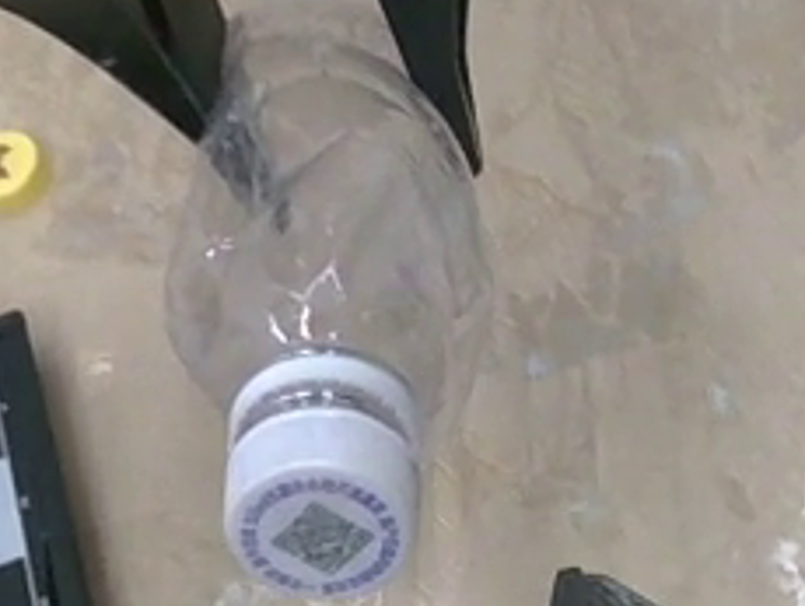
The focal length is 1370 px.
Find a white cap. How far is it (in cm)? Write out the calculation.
Position in the image: (323, 460)
Edges: (322, 355), (322, 597)
Size in pixels = 597 - 355 = 242 px
Real size: about 3.7 cm
Depth = focal length * real size / size in pixels = 1370 * 3.7 / 242 = 20.9 cm
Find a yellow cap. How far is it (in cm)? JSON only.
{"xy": [5, 162], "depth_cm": 50.5}
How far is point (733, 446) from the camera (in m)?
0.39
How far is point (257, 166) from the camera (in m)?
0.25
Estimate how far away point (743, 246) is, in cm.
41.4
